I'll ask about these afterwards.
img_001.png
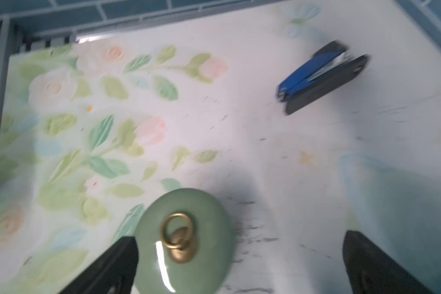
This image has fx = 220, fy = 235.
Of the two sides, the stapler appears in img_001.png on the right.
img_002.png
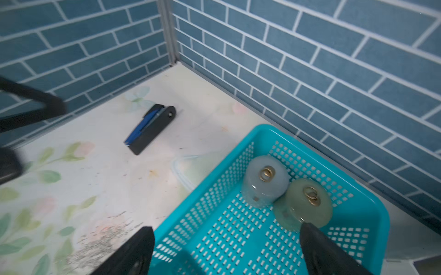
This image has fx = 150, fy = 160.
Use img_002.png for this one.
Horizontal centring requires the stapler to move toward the right.
